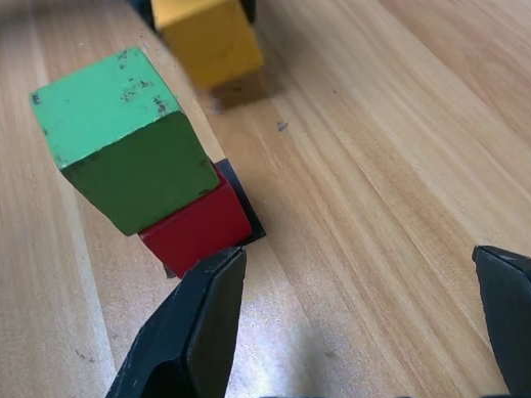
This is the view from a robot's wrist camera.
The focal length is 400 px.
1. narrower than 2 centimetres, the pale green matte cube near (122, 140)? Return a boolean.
False
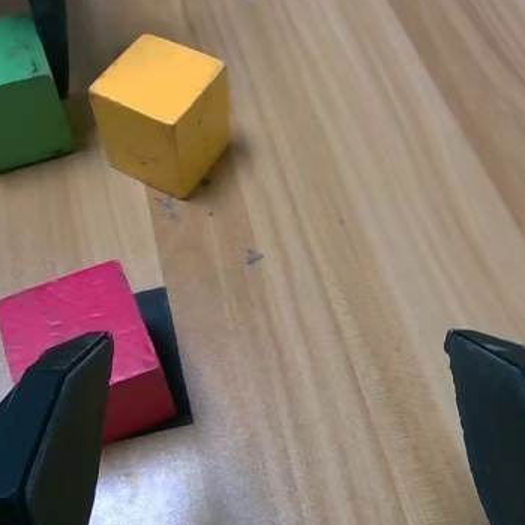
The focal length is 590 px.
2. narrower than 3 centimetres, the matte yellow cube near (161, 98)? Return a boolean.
False
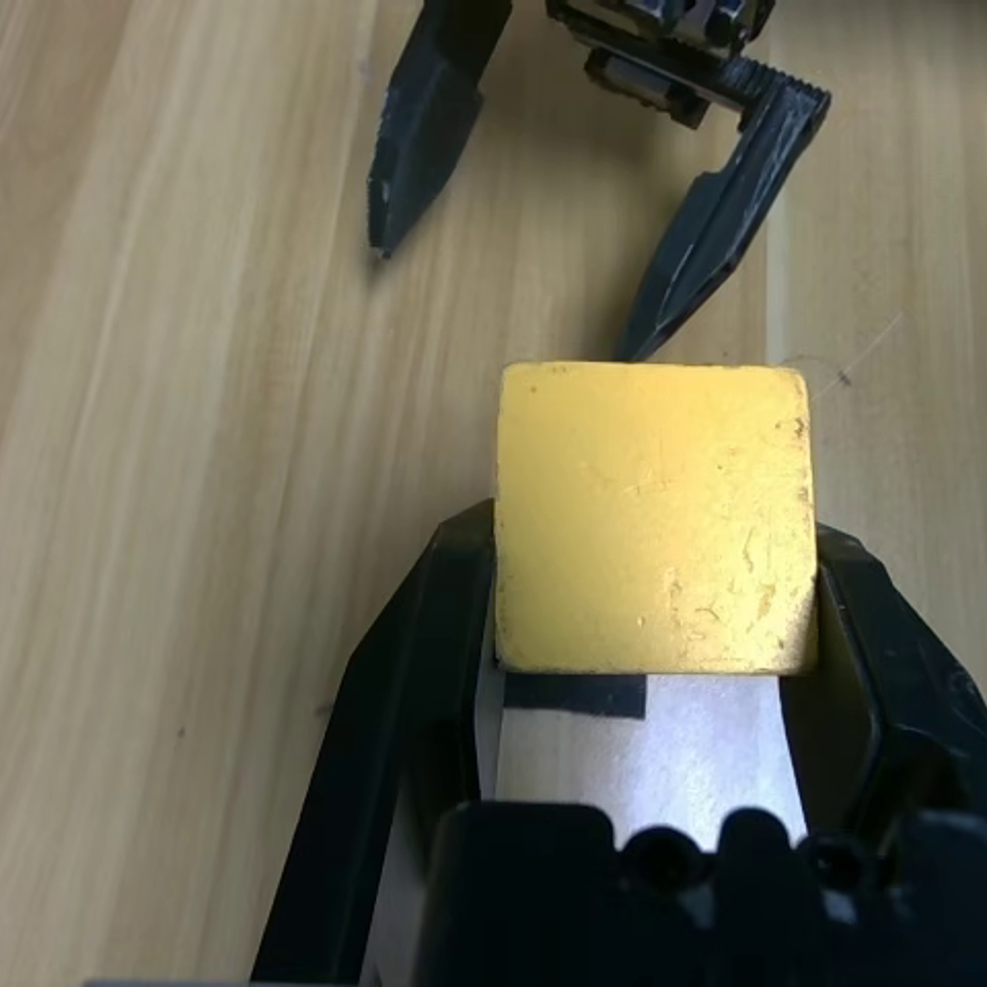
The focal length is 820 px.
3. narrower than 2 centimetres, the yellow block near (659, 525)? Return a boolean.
False
